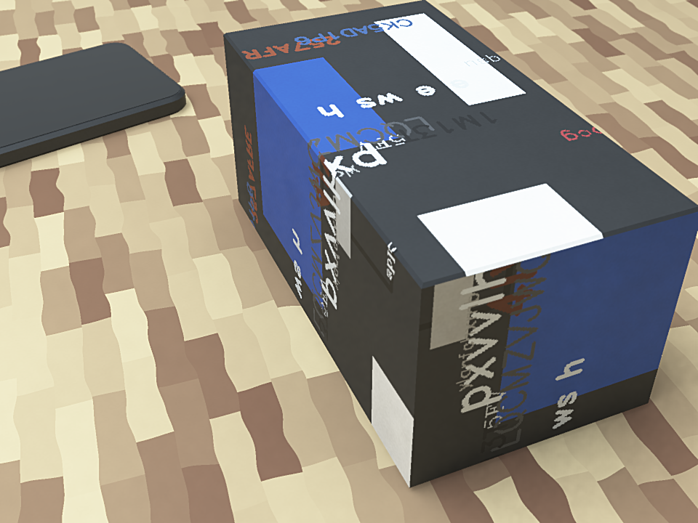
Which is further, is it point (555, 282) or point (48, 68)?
point (48, 68)

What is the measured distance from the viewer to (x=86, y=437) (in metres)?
0.235

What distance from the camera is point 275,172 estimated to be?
0.266m

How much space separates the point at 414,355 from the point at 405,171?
48 millimetres

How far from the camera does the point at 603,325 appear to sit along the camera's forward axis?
215 mm

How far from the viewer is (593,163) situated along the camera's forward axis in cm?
21.9

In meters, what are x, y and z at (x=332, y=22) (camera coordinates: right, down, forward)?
(-0.005, -0.078, 0.290)

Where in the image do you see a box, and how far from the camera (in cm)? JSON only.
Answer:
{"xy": [453, 232], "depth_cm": 19.6}

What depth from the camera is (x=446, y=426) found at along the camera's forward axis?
21.2 centimetres

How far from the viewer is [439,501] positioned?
218 millimetres

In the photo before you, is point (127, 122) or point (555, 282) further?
point (127, 122)

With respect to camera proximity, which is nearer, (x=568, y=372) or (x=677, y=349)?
(x=568, y=372)

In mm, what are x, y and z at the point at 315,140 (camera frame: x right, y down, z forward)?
(-9, -31, 229)

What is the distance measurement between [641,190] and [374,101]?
77 millimetres

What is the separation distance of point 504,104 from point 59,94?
0.693ft

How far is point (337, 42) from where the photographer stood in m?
0.277

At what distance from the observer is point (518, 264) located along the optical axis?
190 millimetres

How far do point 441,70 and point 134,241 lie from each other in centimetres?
12.0
